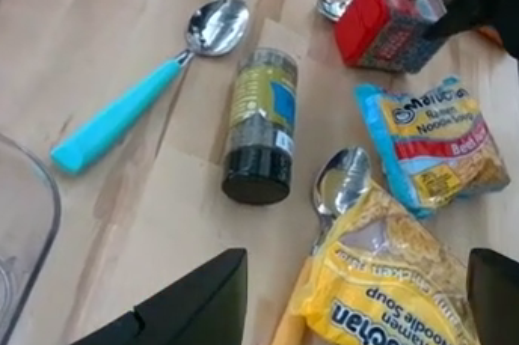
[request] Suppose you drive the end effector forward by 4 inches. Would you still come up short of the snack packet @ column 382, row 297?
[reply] Yes
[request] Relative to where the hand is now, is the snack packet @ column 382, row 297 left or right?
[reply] right
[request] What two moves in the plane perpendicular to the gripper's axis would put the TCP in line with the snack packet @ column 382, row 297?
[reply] Right by 1.2 inches; down by 4.8 inches
